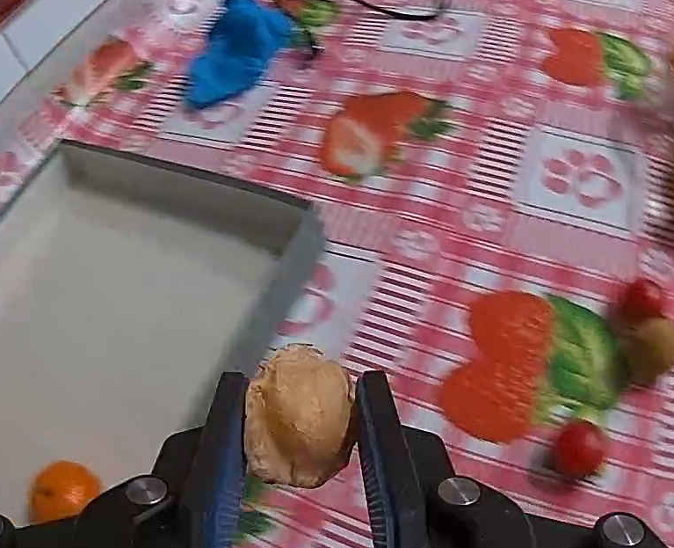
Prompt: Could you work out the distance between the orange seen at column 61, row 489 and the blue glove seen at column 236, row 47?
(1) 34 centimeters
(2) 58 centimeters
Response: (1)

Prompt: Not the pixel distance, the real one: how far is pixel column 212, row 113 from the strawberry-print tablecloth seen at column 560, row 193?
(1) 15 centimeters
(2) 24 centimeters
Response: (2)

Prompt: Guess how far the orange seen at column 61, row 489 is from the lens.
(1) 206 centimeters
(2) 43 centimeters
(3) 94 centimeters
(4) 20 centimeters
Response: (4)

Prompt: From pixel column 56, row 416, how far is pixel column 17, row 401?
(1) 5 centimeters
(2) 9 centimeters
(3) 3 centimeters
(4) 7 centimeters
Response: (3)

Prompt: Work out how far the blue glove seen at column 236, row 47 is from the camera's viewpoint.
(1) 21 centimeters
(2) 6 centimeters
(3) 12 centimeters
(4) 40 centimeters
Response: (4)

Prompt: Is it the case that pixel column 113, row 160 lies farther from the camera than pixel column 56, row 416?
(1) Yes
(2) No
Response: (1)

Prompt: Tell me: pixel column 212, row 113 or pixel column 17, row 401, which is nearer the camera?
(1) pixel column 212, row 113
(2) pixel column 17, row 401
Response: (2)

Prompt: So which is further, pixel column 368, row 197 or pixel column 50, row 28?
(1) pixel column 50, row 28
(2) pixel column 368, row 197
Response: (1)

